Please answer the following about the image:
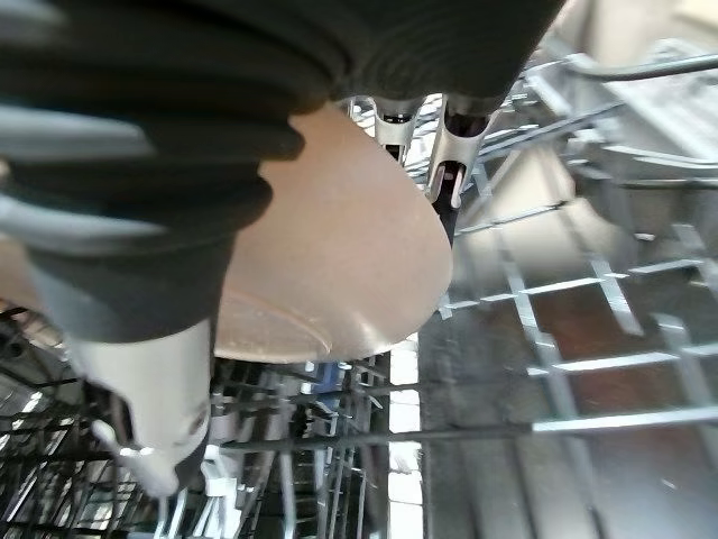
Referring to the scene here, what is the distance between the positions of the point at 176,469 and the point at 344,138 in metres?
0.089

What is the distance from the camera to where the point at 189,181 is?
5.2 cm

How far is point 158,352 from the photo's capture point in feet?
0.209

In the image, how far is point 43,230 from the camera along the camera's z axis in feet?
0.153

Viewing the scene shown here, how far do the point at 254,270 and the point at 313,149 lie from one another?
35 millimetres

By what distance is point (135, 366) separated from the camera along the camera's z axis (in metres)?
0.064

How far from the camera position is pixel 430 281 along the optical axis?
11.3 cm

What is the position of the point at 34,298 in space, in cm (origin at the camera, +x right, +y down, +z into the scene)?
(-11.2, 0.4, 12.9)

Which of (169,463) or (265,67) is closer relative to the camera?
(265,67)

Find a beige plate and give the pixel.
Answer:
(337, 247)

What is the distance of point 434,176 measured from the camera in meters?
0.124

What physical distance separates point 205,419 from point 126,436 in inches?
0.66

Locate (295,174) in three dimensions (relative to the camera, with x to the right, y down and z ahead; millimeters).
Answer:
(-10, -24, 77)

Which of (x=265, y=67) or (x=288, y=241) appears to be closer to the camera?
(x=265, y=67)

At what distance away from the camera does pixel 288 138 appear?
6.2cm

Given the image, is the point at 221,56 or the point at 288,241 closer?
the point at 221,56

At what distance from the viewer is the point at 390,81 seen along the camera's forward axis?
0.073 metres

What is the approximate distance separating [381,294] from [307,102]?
6.5 centimetres
